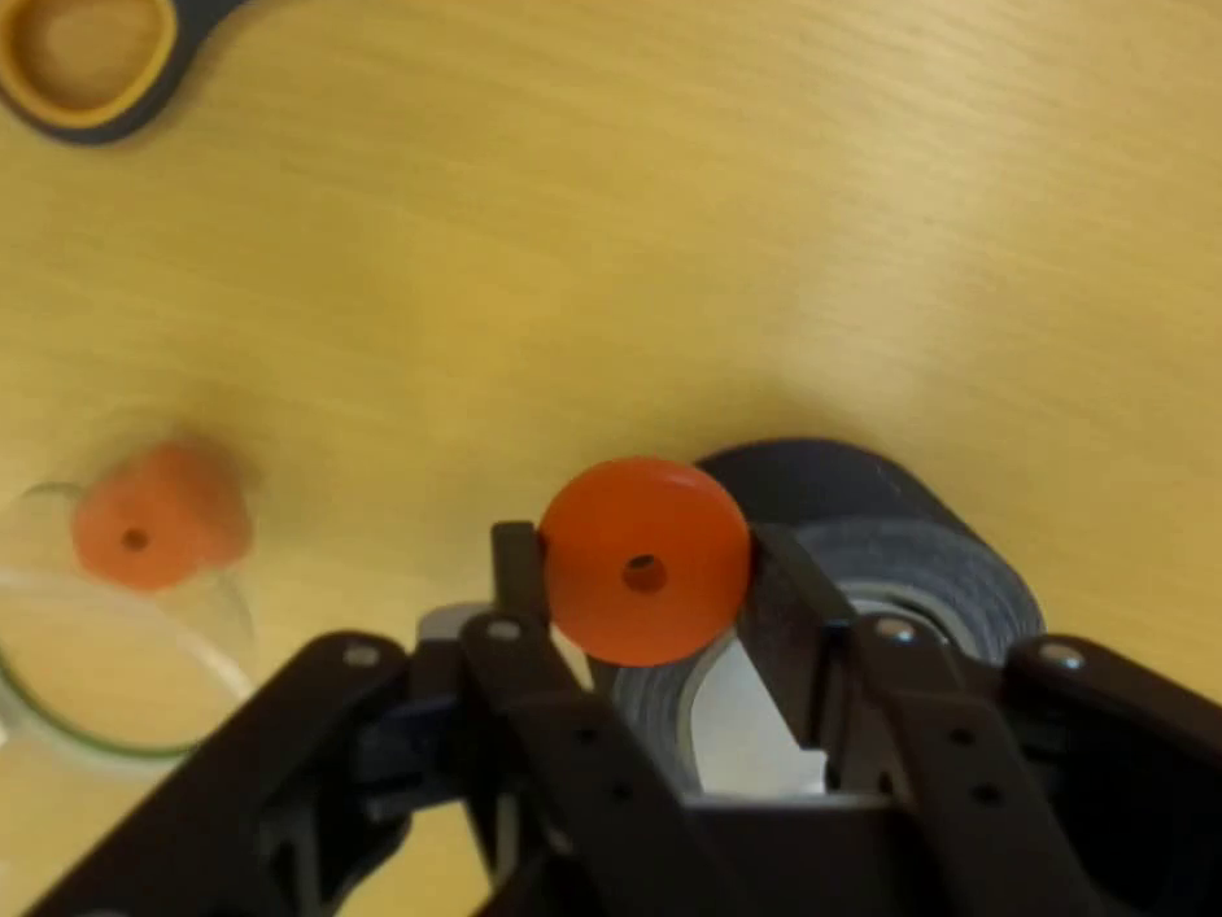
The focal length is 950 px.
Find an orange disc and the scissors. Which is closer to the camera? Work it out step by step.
Orange disc: pixel (642, 519), depth ≈ 15.6 cm
Scissors: pixel (100, 121), depth ≈ 21.6 cm
Compare the depths: 15.6 < 21.6
Closer: orange disc
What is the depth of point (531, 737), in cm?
9.6
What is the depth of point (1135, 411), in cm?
28.0
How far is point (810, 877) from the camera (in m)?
0.086
